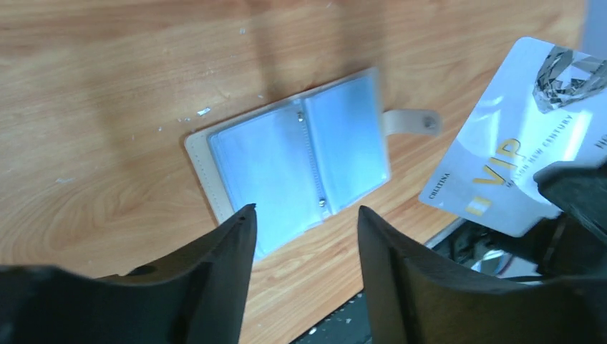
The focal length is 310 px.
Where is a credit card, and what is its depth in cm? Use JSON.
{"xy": [536, 123], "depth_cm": 12.1}
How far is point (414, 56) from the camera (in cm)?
27.5
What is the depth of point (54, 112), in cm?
14.6
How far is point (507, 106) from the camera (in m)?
0.12
